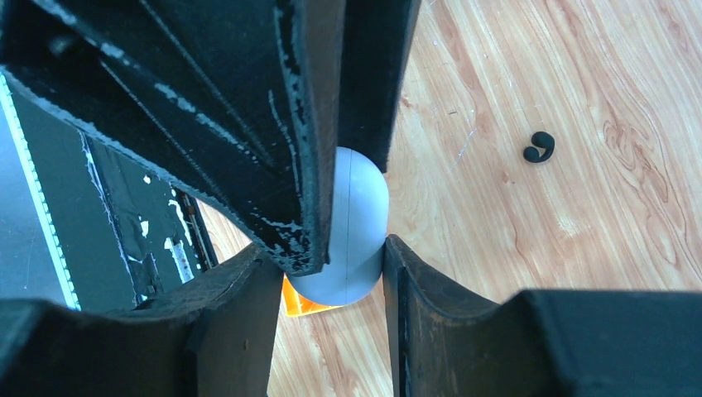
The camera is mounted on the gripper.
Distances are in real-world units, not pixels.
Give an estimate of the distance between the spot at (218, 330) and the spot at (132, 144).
0.044m or so.
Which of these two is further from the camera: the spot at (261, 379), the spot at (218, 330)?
The farther one is the spot at (261, 379).
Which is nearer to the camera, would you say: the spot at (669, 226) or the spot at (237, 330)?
That would be the spot at (237, 330).
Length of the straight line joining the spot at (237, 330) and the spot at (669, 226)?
Estimated: 0.362m.
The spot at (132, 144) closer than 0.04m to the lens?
Nope.
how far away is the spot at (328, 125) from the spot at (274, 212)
Straight line: 0.028m.
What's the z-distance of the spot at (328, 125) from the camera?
Maybe 0.069m.
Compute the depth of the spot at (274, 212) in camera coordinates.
The depth is 0.085m.
